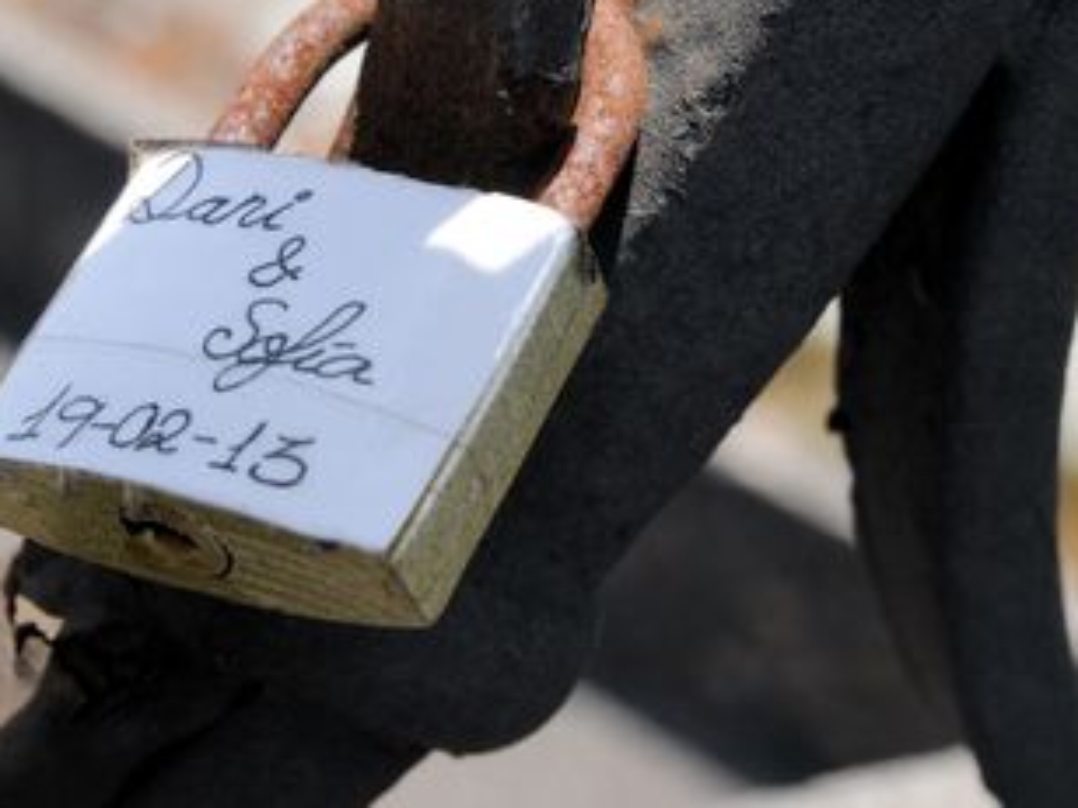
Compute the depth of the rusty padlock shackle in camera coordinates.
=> 40.1cm
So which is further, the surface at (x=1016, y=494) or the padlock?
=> the surface at (x=1016, y=494)
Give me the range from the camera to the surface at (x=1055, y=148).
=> 43.0cm
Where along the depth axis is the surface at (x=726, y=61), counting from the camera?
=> 40.2cm
